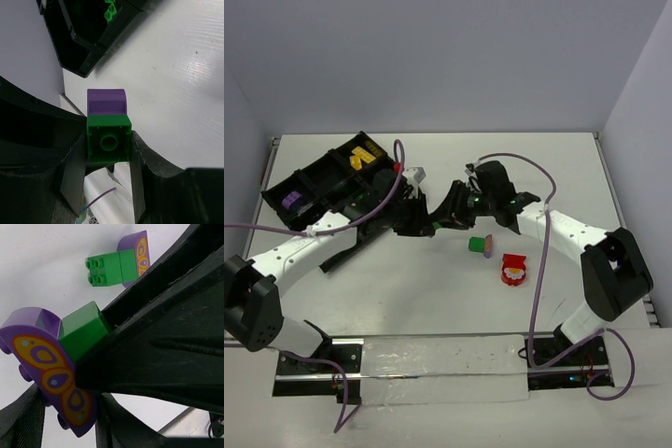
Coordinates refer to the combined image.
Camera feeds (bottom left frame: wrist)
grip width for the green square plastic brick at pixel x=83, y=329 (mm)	20
